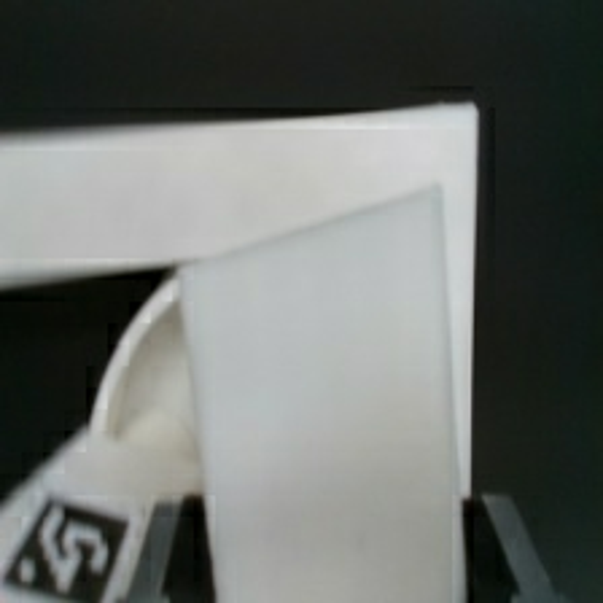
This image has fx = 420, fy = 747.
**i need the depth for pixel <176, 181>
(A) 0.221 m
(B) 0.032 m
(C) 0.116 m
(D) 0.061 m**
(C) 0.116 m

**what is distance of pixel <528, 219> to the camera
(A) 0.154 m
(B) 0.317 m**
(A) 0.154 m

**Could you estimate how far pixel <103, 39> is from the camera?
(A) 0.139 m
(B) 0.091 m
(C) 0.039 m
(D) 0.059 m**
(A) 0.139 m

**Pixel <499, 399> vs pixel <168, 235>, which is nearer the lens?
(A) pixel <168, 235>
(B) pixel <499, 399>**
(A) pixel <168, 235>

**How much distance separates the camera from pixel <340, 378>?
(A) 0.013 m
(B) 0.104 m
(C) 0.026 m
(D) 0.052 m**
(B) 0.104 m

